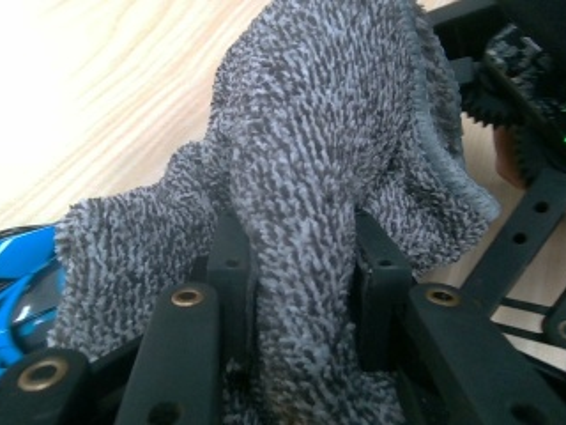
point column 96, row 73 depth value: 8 in
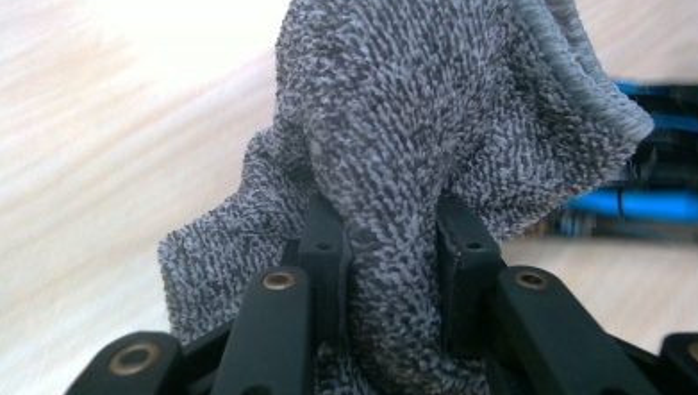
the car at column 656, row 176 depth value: 5 in
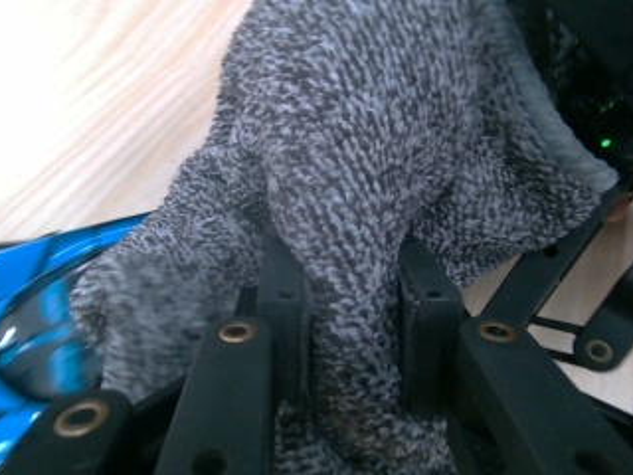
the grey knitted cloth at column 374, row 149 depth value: 3 in
